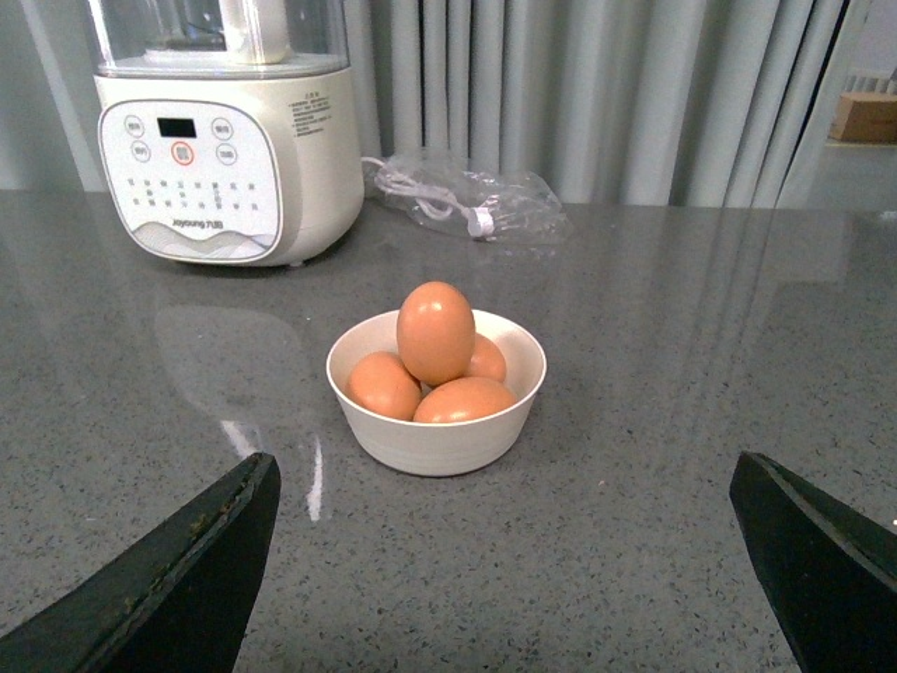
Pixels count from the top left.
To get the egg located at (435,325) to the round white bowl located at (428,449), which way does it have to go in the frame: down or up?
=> Down.
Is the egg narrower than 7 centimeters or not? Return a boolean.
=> True
